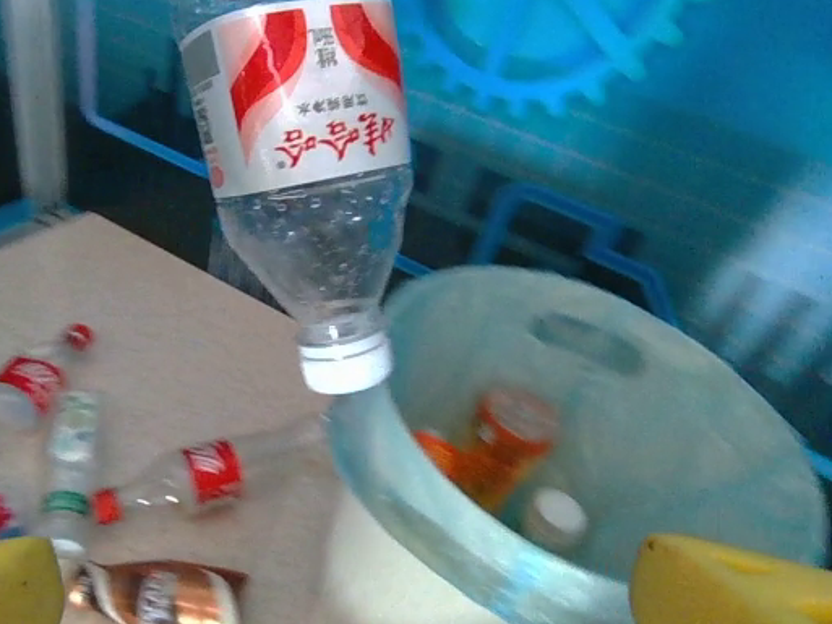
Input: which way must the bottle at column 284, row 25 travel sideways to end up centred in the photo? Return JSON.
Output: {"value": "right"}
Input: Horizontally, does moving the gripper right lead toward the red-and-white label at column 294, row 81? Return JSON.
Output: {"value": false}
Input: In which vertical direction within the image would the gripper move away from the bottle? Return JSON.
Output: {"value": "down"}
Input: Should the gripper move up or down in the image if it needs to get away from the red-and-white label? Return JSON.
Output: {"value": "down"}
Input: If the gripper were moved 30 cm forward, would its fingertips pass beyond the bottle? Return JSON.
Output: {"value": true}
